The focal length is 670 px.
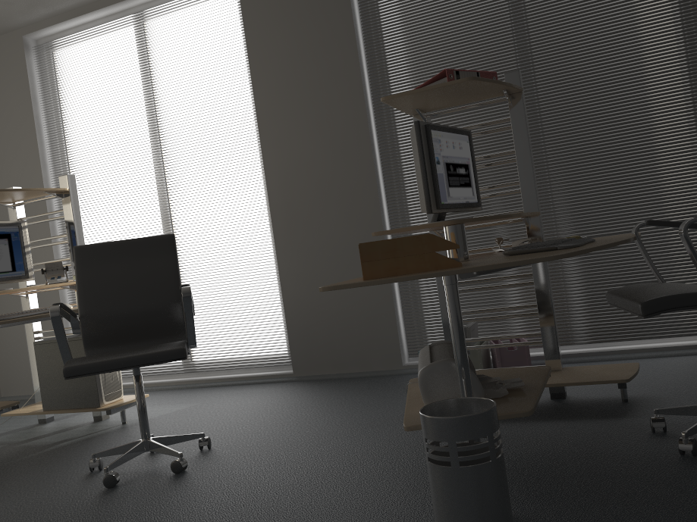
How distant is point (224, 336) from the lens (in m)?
5.07

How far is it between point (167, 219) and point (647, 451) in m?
3.86

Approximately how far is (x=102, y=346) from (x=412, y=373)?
1.96 metres

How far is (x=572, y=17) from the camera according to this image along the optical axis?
3911 mm

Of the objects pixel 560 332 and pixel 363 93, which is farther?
pixel 363 93

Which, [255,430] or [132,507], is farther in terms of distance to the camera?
[255,430]

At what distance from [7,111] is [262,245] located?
2565 mm

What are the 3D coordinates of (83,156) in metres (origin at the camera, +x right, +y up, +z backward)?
(-2.11, 0.83, -5.34)

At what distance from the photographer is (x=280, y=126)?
4581mm

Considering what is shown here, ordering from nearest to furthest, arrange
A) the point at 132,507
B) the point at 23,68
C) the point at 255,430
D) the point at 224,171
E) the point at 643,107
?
the point at 132,507, the point at 255,430, the point at 643,107, the point at 224,171, the point at 23,68

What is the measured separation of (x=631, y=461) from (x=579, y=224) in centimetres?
198

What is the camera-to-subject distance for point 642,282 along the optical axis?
387 cm

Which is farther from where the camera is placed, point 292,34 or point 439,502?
point 292,34

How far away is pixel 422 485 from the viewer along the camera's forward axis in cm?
231

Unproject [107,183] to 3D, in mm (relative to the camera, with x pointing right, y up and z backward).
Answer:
(-1938, 622, -5391)

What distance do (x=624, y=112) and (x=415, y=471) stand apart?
2512 millimetres

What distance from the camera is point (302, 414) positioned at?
3.61 meters

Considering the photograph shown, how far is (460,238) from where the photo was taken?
250cm

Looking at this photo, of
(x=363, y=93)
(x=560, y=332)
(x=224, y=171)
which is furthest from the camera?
(x=224, y=171)

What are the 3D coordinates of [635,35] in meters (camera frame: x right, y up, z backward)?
(1.62, 1.28, -3.80)

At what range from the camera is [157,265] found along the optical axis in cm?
329

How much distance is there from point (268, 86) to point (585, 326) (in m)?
2.58

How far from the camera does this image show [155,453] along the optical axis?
128 inches
